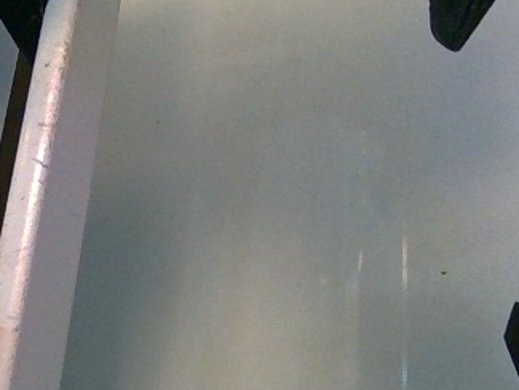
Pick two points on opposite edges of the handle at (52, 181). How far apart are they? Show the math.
Actual span ≈ 1.3 cm
Edges: (13, 174), (90, 189)
Span in pixels = √((90 - 13)² + (189 - 174)²) = 78 px
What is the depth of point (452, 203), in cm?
23.0
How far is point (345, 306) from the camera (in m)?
0.237
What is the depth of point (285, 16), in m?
0.288
